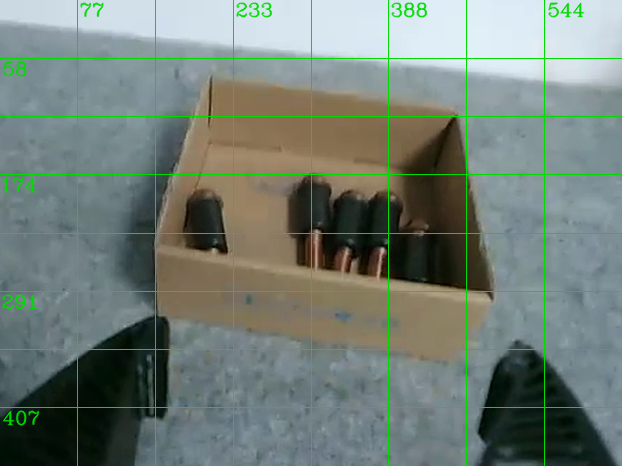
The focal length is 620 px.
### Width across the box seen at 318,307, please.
Approximately 16.0 cm.

